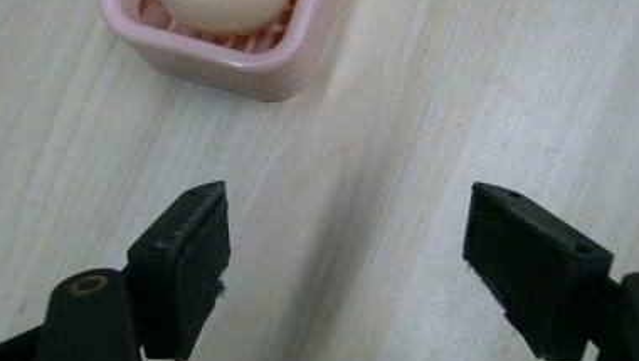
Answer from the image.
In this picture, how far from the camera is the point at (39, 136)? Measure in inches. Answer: 6.7 inches
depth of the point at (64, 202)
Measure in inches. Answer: 6.6 inches
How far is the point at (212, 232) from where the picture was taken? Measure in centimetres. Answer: 8.4 centimetres
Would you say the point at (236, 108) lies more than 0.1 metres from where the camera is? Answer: yes
